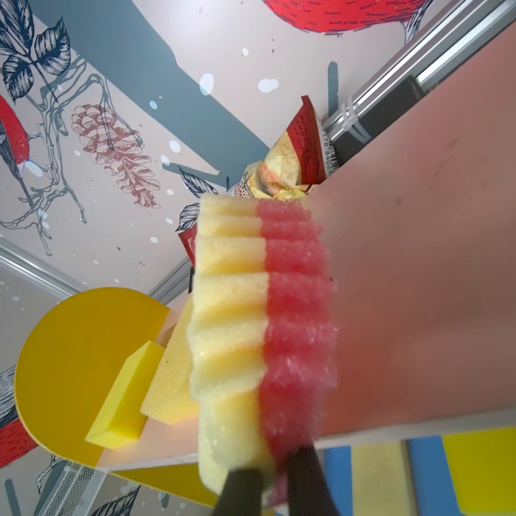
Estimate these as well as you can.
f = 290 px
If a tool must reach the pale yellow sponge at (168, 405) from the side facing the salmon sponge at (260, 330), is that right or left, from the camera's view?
right
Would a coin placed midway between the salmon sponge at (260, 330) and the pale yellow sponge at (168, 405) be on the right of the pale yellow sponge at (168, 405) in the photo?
yes
